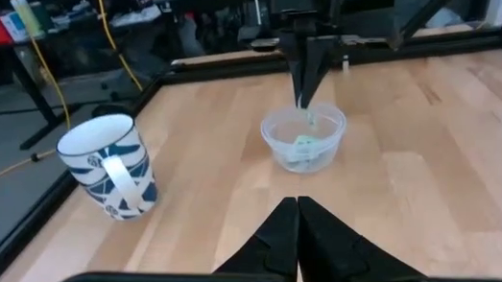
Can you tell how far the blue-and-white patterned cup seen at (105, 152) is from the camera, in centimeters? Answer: Close to 31.3 cm.
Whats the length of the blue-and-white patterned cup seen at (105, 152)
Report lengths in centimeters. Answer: Probably 12.5 cm.
